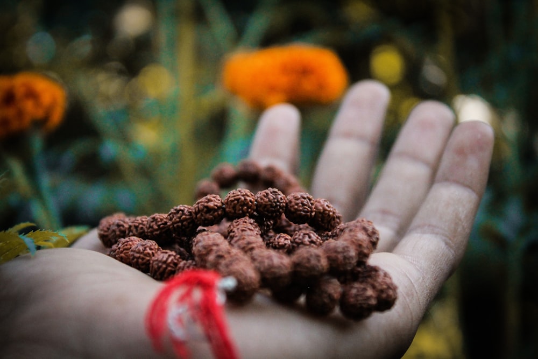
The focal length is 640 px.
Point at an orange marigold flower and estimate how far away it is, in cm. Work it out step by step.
Position in the image: (285, 75)
Endpoints: (222, 75), (347, 75)
Apparent size = 347 - 222 = 125 px
Physical size ~ 5.6 cm
Depth = focal length * physical size / apparent size = 640 * 5.6 / 125 = 28.7 cm
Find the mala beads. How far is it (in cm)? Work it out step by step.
Position in the image: (259, 244)
Endpoints: (104, 218), (388, 274)
Apparent size = sqrt((388 - 104)**2 + (274 - 218)**2) = 289 px
Physical size ~ 8.2 cm
Depth = focal length * physical size / apparent size = 640 * 8.2 / 289 = 18.2 cm
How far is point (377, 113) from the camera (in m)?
0.275
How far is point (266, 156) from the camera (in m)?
0.286
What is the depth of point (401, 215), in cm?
23.8
